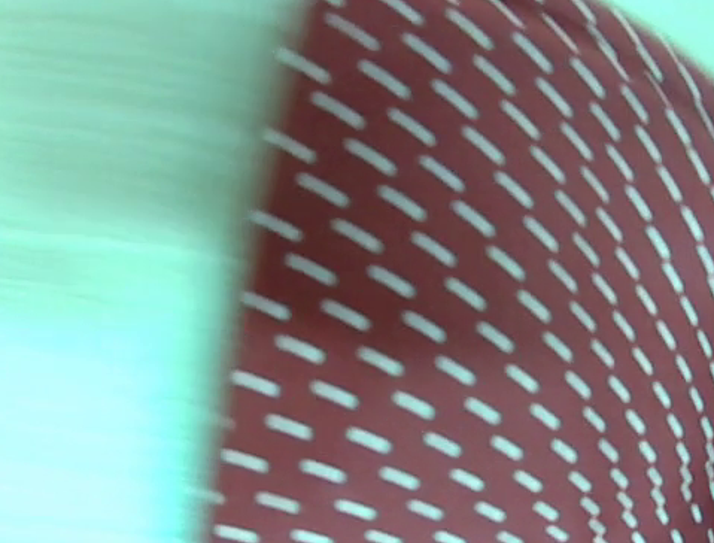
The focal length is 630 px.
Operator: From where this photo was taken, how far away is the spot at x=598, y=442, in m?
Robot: About 0.173 meters
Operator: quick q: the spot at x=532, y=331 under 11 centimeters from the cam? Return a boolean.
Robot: False
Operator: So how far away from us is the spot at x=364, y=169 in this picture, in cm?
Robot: About 15.3 centimeters
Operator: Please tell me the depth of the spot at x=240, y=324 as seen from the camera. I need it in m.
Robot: About 0.149 meters
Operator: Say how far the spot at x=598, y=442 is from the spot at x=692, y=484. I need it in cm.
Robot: About 5.0 centimeters
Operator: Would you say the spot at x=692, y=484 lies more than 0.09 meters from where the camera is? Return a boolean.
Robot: True
